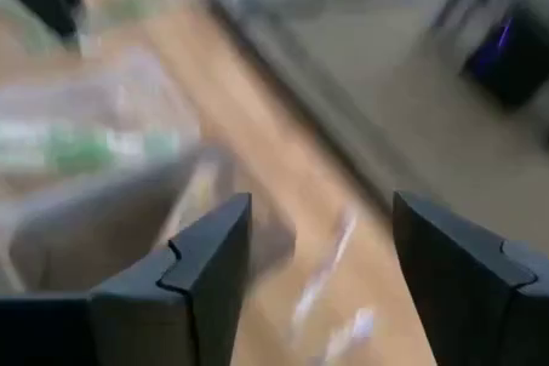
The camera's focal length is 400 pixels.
Q: How far are the pincers' tips from the loose wrapped toothbrush at <325, 275>? Report lengths in mm. No need to be exact. Spell it out.
A: three hundred fifty-six millimetres
